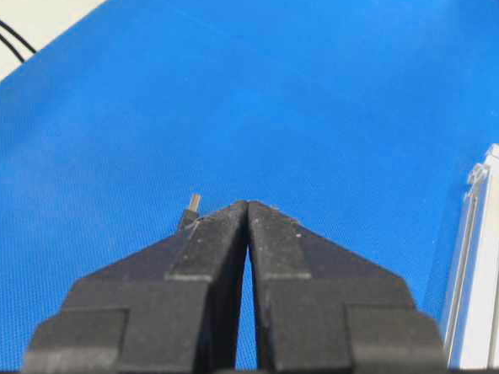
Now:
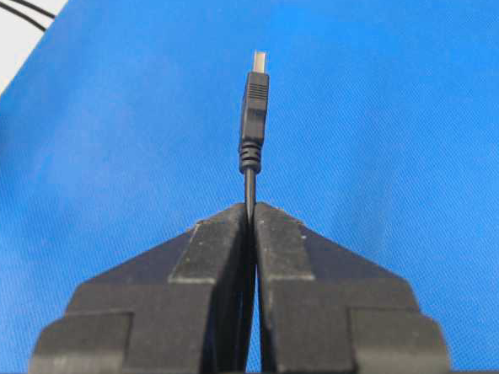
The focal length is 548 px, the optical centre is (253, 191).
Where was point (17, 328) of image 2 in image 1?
out of view
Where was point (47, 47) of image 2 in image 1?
[23, 71]
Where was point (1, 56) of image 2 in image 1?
out of view
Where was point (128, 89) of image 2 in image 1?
[87, 120]
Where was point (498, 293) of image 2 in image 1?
hidden
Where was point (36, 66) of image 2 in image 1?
[8, 83]
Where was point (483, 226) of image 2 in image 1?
hidden
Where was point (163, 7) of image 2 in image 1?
[134, 62]
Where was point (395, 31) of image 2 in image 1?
[326, 124]
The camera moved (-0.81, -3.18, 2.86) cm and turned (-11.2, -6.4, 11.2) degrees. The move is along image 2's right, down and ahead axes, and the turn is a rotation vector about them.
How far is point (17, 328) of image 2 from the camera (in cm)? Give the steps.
Match in image 1: out of view, so can't triangulate
Depth by eye ≈ 21.5 cm
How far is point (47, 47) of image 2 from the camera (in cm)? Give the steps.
Match in image 1: (23, 71)
Lens distortion: small
Corrected for the turn = (23, 71) rotated by (11.2, 6.4, -11.2) degrees = (52, 4)
Disparity in y = 4 − 47 = -43 px
Pixels from centre = 4 − 191 = -187 px
Depth = (focal length × move down − pixels from centre × move ahead) ÷ disparity = (548 × (-3.18) − (-187) × 2.86) ÷ (-43) = (-1742.64 − (-534.82)) ÷ (-43) = -1207.82 ÷ (-43) = 28.1 cm
